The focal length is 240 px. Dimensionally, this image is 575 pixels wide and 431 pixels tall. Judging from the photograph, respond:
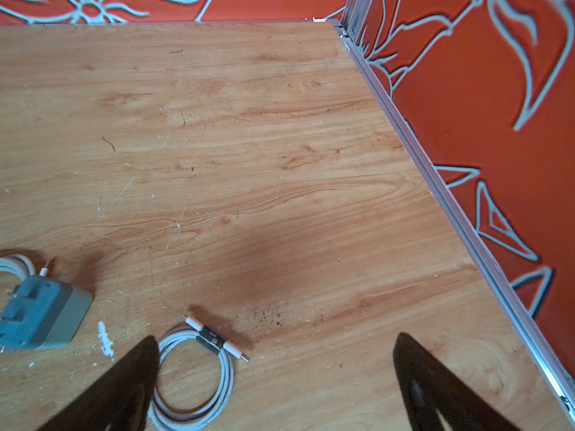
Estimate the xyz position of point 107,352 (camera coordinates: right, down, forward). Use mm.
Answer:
(-146, 103, 191)

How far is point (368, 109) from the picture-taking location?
0.368 metres

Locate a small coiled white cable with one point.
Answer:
(194,377)

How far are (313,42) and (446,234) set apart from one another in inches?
14.07

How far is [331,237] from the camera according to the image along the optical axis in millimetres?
268

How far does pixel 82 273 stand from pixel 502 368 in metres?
0.400

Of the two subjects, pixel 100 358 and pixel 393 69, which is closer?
pixel 100 358

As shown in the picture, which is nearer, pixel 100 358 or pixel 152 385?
pixel 152 385

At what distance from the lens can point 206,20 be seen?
412mm

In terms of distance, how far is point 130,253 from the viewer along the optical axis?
224mm

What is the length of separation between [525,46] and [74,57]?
549 millimetres

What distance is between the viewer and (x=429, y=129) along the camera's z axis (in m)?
0.386

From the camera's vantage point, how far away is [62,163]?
0.249 meters

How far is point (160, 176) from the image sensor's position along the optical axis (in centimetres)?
26.3

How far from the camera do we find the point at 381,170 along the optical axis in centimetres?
32.0

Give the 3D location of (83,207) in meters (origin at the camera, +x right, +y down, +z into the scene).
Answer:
(-0.205, -0.008, 0.234)

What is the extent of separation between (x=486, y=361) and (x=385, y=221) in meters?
0.153

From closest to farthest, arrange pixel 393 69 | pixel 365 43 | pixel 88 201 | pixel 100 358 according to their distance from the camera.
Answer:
1. pixel 100 358
2. pixel 88 201
3. pixel 393 69
4. pixel 365 43
